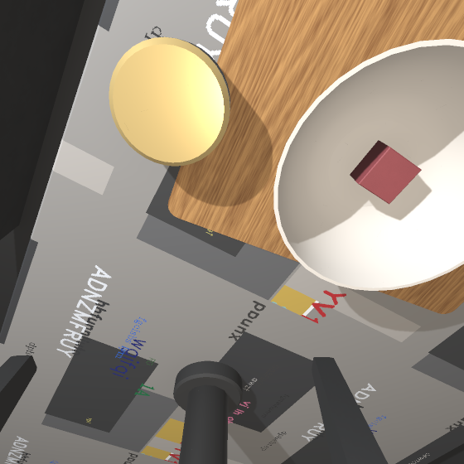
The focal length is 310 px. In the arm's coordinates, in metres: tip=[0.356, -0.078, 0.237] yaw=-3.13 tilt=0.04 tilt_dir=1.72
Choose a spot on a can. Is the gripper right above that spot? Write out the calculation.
Can: at (170, 101)
Where the gripper would land: (211, 168)
Gap right in the image: about -0.023 m
Gap up in the image: about 0.058 m
Image right, in the arm's axes = (cos(yaw), sin(yaw)) = (cos(-3.13), sin(-3.13)) = (-1.000, -0.012)
Image up, in the arm's axes = (-sin(yaw), cos(yaw)) = (0.012, -1.000)
Move = gap right * image right + gap up * image up = -0.023 * (-1.000, -0.012) + 0.058 * (0.012, -1.000) = (0.024, -0.058) m
Target = tip + move = (0.356, -0.078) + (0.024, -0.058) = (0.380, -0.136) m
Length of the move = sqrt(0.024^2 + (-0.058)^2) = 0.063 m
Lined up (within 0.02 m)? 0.063 >= 0.02, so no
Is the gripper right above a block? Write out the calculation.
Block: at (384, 171)
Where the gripper would land: (211, 168)
Gap right in the image: about 0.139 m
Gap up in the image: about 0.005 m
Image right, in the arm's axes = (cos(yaw), sin(yaw)) = (cos(-3.13), sin(-3.13)) = (-1.000, -0.012)
Image up, in the arm's axes = (-sin(yaw), cos(yaw)) = (0.012, -1.000)
Move = gap right * image right + gap up * image up = 0.139 * (-1.000, -0.012) + 0.005 * (0.012, -1.000) = (-0.139, -0.007) m
Target = tip + move = (0.356, -0.078) + (-0.139, -0.007) = (0.217, -0.085) m
Length of the move = sqrt((-0.139)^2 + (-0.007)^2) = 0.139 m
Lined up (within 0.02 m)? 0.139 >= 0.02, so no
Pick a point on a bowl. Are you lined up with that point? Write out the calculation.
Bowl: at (337, 139)
Where the gripper would land: (211, 168)
Gap right in the image: about 0.105 m
Gap up in the image: about 0.025 m
Image right, in the arm's axes = (cos(yaw), sin(yaw)) = (cos(-3.13), sin(-3.13)) = (-1.000, -0.012)
Image up, in the arm's axes = (-sin(yaw), cos(yaw)) = (0.012, -1.000)
Move = gap right * image right + gap up * image up = 0.105 * (-1.000, -0.012) + 0.025 * (0.012, -1.000) = (-0.105, -0.026) m
Target = tip + move = (0.356, -0.078) + (-0.105, -0.026) = (0.251, -0.104) m
Length of the move = sqrt((-0.105)^2 + (-0.026)^2) = 0.108 m
Lined up (within 0.02 m)? 0.108 >= 0.02, so no
